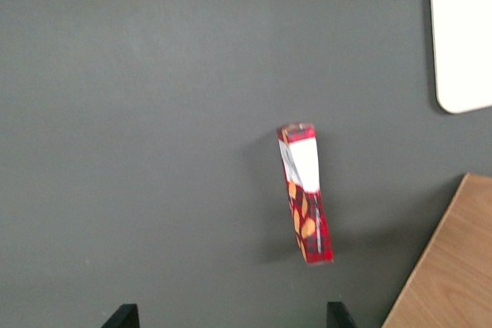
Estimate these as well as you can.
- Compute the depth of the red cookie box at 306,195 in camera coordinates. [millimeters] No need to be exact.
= 472
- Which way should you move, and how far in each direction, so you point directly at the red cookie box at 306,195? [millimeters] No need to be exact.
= 91 right and 12 up
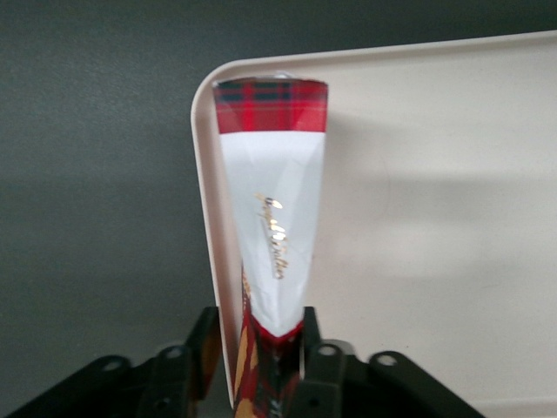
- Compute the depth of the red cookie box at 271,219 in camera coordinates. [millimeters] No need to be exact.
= 119
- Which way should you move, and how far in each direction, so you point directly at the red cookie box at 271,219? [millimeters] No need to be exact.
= 8 right and 57 up
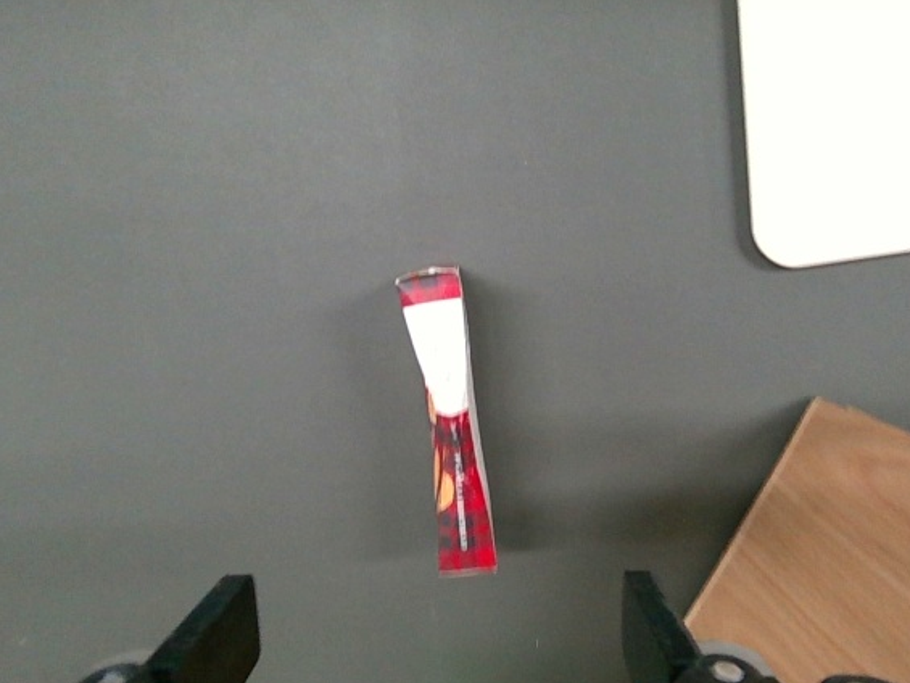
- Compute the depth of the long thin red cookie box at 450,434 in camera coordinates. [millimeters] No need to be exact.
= 409
